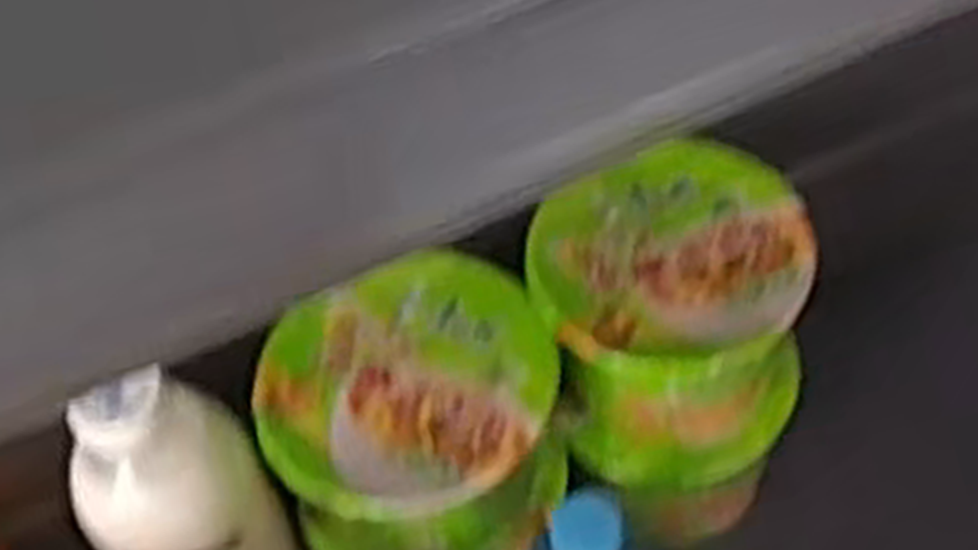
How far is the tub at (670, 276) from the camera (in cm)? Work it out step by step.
Endpoints: (666, 140), (666, 453)
Physical size ≈ 15.8 cm
Apparent size = 453 - 140 = 313 px
Focal length ≈ 1540 px
Depth = focal length · physical size / apparent size = 1540 · 15.8 / 313 = 77.7 cm
